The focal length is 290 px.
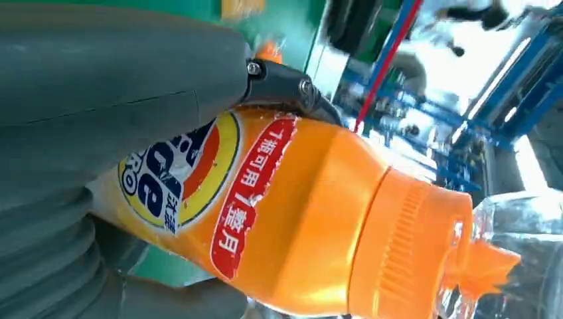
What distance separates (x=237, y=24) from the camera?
1.483 feet

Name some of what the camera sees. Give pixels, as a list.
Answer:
- labelled bottle (299, 220)
